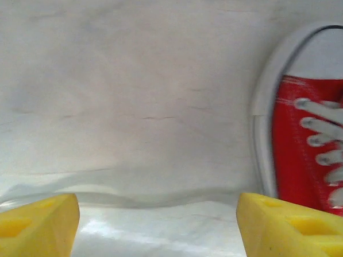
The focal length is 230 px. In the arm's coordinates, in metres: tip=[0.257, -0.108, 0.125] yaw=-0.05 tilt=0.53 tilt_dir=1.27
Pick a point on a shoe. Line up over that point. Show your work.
Shoe: pixel (306, 148)
Where the gripper would land: (139, 167)
Offset right in the image ≈ 0.134 m
Offset up in the image ≈ 0.017 m
Image right, in the arm's axes = (cos(yaw), sin(yaw)) = (cos(-0.05), sin(-0.05)) = (0.999, -0.050)
Image up, in the arm's axes = (-sin(yaw), cos(yaw)) = (0.050, 0.999)
Move = offset right × image right + offset up × image up = 0.134 × (0.999, -0.050) + 0.017 × (0.050, 0.999) = (0.135, 0.010) m
Goal = tip + move = (0.257, -0.108) + (0.135, 0.010) = (0.392, -0.098) m
Length of the move = √(0.135² + 0.010²) = 0.135 m
Lined up already (within 0.02 m)? 0.135 ≥ 0.02, so no
